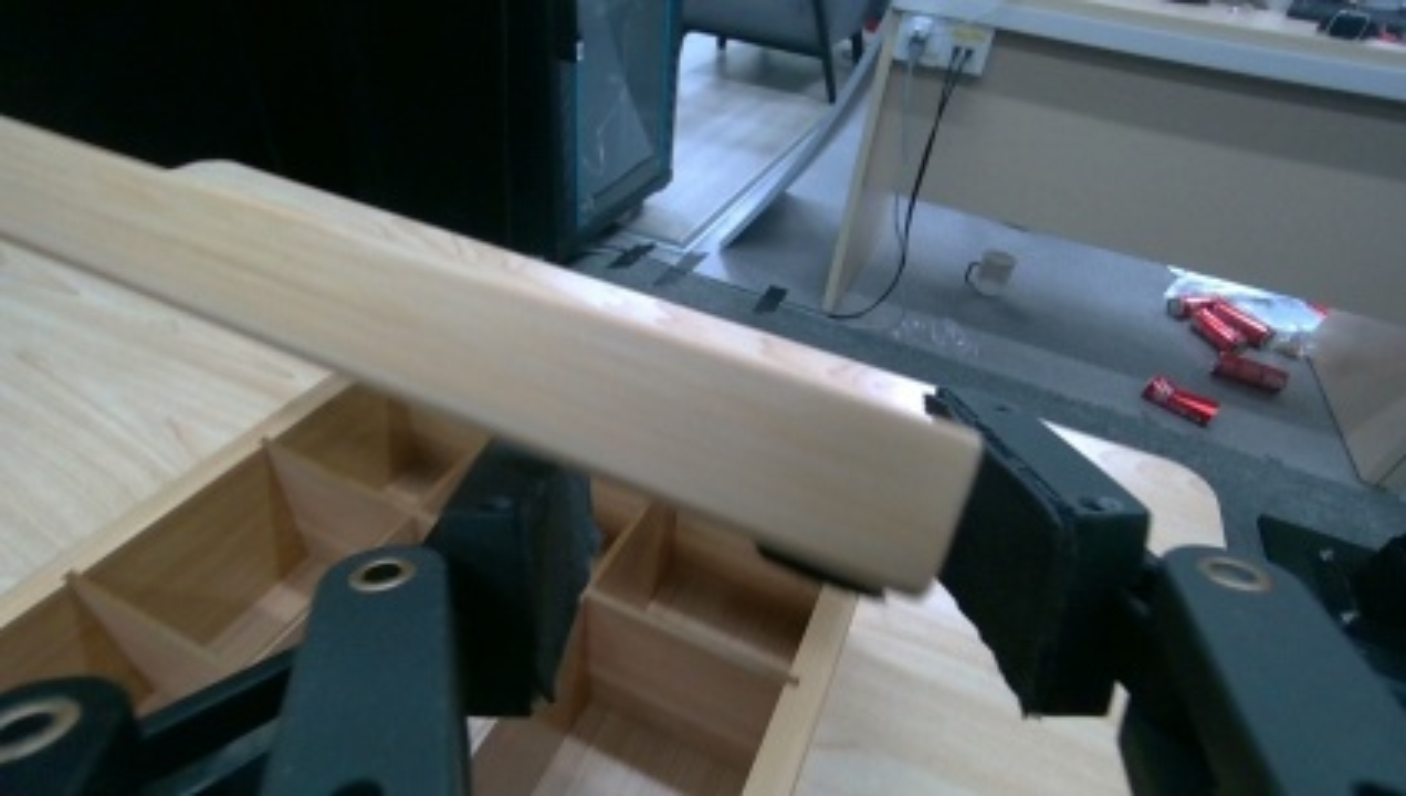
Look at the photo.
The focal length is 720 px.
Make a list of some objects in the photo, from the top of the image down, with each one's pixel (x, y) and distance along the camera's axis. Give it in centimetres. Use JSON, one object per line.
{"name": "black cabinet", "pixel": [532, 127], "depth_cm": 144.7}
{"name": "wooden desk", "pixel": [1255, 147], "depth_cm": 124.3}
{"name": "clear plastic bag", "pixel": [1291, 320], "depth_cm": 188.5}
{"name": "red can", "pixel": [1205, 323], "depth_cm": 180.6}
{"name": "red can", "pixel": [1245, 323], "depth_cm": 179.3}
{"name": "red can", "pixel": [1231, 366], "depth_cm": 169.0}
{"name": "red can", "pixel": [1198, 409], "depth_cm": 152.9}
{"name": "wooden compartment box", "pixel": [694, 661], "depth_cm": 22.3}
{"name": "wooden desk", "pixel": [913, 704], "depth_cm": 28.7}

